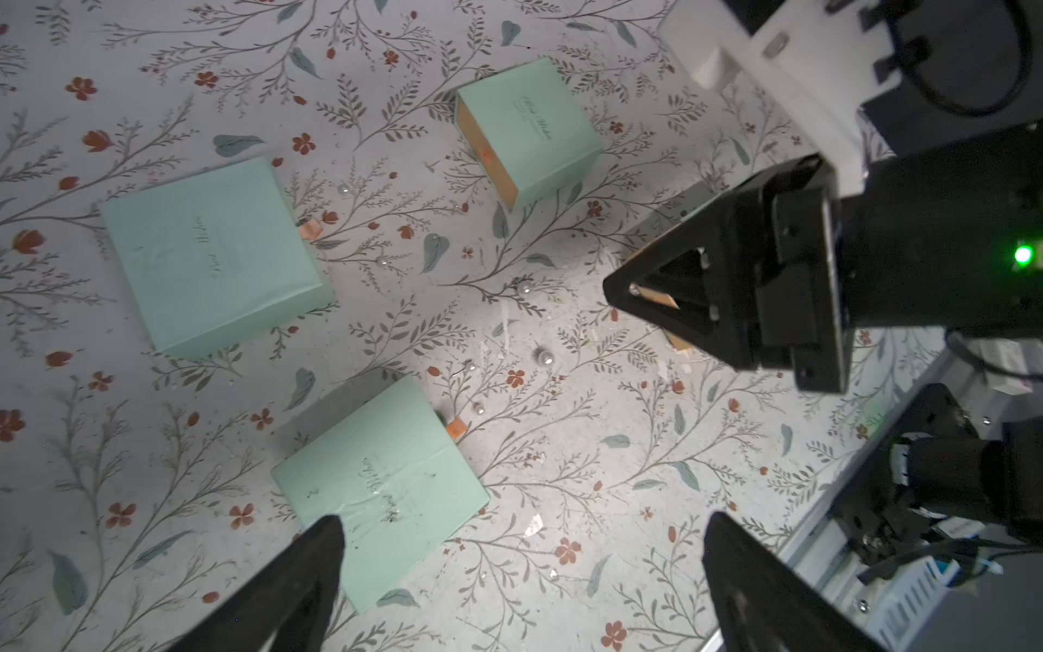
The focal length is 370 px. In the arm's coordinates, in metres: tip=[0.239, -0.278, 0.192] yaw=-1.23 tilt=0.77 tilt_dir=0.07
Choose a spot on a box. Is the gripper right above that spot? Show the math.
Box: at (523, 123)
Spot straight below the gripper: (465, 475)
Error right in the picture ≈ 0.036 m
Error up in the picture ≈ 0.246 m
Picture right, in the arm's axes = (cos(yaw), sin(yaw)) = (cos(-1.23), sin(-1.23)) = (0.334, -0.942)
Picture up, in the arm's axes = (-sin(yaw), cos(yaw)) = (0.942, 0.334)
Move = error right × picture right + error up × picture up = 0.036 × (0.334, -0.942) + 0.246 × (0.942, 0.334) = (0.244, 0.048) m
Goal = tip + move = (0.239, -0.278) + (0.244, 0.048) = (0.483, -0.230) m
Distance to move = √(0.244² + 0.048²) = 0.249 m
Lined up (within 0.02 m)? 0.249 ≥ 0.02, so no
